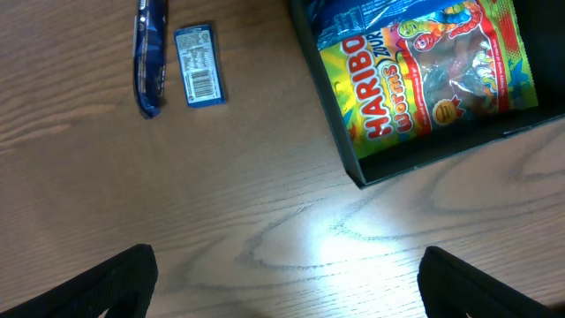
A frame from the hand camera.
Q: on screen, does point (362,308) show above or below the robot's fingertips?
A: Point (362,308) appears below the robot's fingertips in the picture.
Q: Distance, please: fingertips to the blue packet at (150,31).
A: 282mm from the fingertips.
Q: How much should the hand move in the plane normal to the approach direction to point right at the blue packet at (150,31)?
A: Move the gripper 134mm left and 62mm up.
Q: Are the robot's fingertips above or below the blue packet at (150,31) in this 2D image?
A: The robot's fingertips appear below the blue packet at (150,31) in the 2D image.
